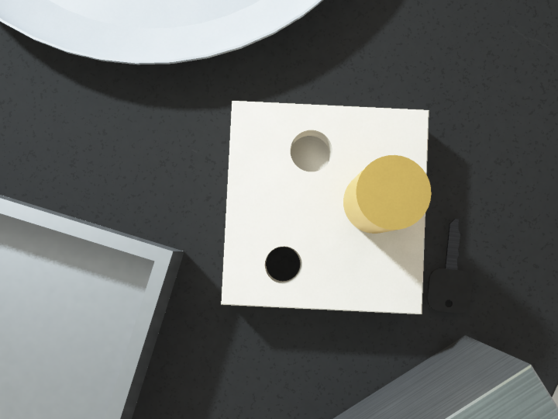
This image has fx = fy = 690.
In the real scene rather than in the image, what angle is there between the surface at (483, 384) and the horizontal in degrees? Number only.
90
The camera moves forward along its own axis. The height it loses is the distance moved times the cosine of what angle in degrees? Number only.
4
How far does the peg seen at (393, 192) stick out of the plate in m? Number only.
0.056
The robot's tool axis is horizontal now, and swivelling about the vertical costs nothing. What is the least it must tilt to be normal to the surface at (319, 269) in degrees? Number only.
90
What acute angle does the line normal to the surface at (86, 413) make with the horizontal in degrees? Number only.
90
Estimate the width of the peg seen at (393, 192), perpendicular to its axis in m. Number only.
0.031
